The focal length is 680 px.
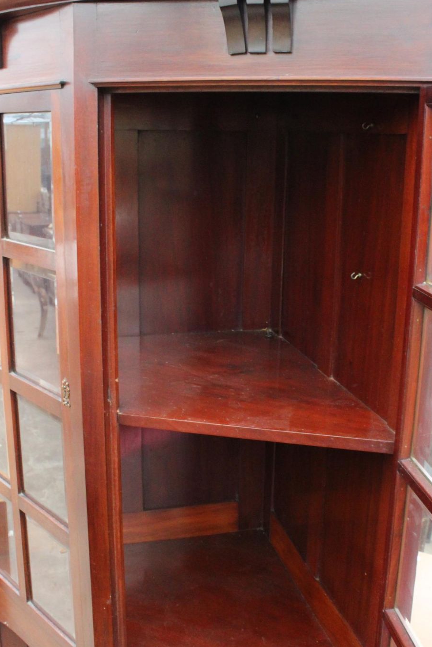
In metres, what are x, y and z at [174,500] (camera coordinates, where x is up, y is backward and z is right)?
(-0.51, -1.96, -0.12)

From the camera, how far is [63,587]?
1470 millimetres

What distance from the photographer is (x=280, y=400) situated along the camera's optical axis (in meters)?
1.35

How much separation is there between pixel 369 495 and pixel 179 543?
2.52 ft

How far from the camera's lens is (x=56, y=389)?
1313mm

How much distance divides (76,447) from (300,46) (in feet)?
2.62

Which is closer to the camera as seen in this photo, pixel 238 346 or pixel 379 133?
pixel 379 133

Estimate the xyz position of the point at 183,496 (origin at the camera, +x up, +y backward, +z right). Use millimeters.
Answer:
(-498, -1966, -95)

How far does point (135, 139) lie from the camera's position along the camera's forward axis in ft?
5.51

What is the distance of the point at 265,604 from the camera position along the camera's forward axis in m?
1.67

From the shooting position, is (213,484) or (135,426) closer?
(135,426)

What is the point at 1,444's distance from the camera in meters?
1.57

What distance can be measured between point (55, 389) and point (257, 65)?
0.70 metres

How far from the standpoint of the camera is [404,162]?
1149 mm

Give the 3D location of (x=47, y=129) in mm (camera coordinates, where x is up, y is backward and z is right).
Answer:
(341, -1197, -296)

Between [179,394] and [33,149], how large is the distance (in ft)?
1.80

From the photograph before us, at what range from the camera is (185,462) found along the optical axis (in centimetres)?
195

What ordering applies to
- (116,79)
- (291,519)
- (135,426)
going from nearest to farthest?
1. (116,79)
2. (135,426)
3. (291,519)

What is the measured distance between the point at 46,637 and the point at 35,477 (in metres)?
0.40

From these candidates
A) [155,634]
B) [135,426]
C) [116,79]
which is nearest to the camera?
[116,79]

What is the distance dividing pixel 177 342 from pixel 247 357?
0.68 feet

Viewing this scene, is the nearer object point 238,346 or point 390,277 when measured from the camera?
point 390,277

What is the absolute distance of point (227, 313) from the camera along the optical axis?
6.02 feet
